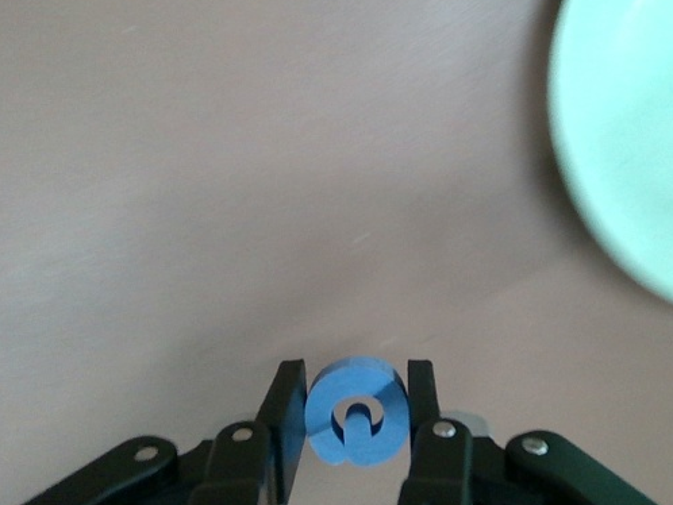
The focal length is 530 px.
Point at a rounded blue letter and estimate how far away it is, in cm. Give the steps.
Position in the image: (354, 415)
Endpoints: (357, 357), (357, 465)
Size in the image = 465 - 357 = 108 px
Real size: about 3.0 cm
Depth = focal length * real size / size in the image = 530 * 3.0 / 108 = 14.7 cm
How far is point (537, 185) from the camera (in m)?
0.23
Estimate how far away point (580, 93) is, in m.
0.21
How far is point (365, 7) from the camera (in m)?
0.22
